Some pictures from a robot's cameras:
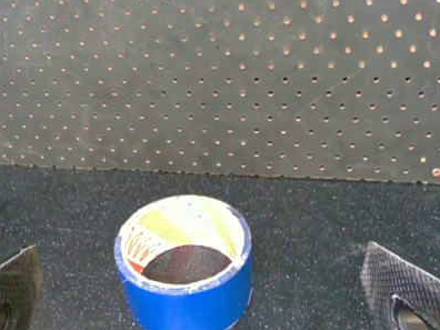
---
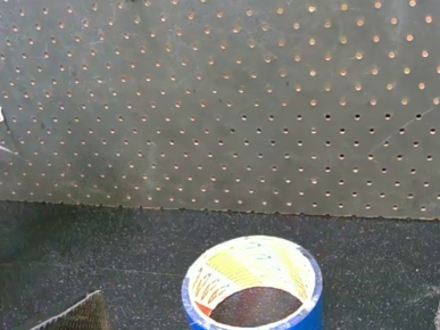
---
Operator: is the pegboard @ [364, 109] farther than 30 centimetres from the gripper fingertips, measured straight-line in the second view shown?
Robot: no
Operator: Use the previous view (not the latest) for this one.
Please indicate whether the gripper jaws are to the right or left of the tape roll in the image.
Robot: right
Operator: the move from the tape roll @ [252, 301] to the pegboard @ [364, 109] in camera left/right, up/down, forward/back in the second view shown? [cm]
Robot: right: 9.6 centimetres, up: 15.6 centimetres, forward: 3.2 centimetres
